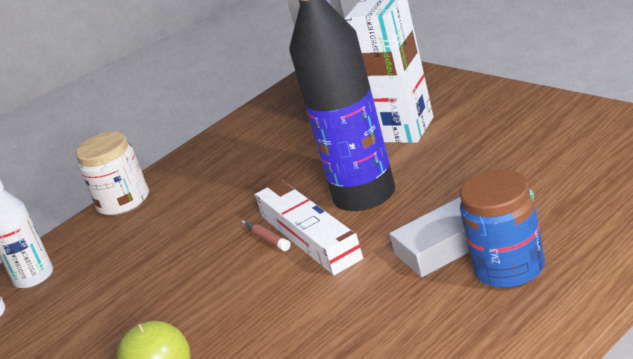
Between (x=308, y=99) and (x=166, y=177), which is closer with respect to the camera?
(x=308, y=99)

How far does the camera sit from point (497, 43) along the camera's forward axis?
318.4cm

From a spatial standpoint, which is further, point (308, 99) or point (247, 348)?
point (308, 99)

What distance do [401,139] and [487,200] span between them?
0.399m

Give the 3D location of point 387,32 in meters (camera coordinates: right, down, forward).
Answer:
(0.097, -0.200, 1.487)

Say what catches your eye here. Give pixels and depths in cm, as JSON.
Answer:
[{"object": "box", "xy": [393, 68], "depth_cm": 151.7}, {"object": "marker", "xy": [268, 235], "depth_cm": 143.7}]

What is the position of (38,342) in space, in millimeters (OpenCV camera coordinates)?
(-353, 207, 1386)

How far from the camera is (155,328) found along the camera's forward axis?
3.996 ft

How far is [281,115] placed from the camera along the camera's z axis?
5.757 ft

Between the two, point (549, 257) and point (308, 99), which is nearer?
point (549, 257)

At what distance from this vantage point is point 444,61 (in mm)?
3168

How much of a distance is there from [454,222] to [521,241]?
5.08 inches

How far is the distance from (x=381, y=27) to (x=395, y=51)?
41 millimetres

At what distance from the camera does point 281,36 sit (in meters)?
3.631

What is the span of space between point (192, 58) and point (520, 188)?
257.5 cm

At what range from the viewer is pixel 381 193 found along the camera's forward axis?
4.770 feet

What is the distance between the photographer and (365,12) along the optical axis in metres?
1.501

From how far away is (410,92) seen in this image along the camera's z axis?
60.78 inches
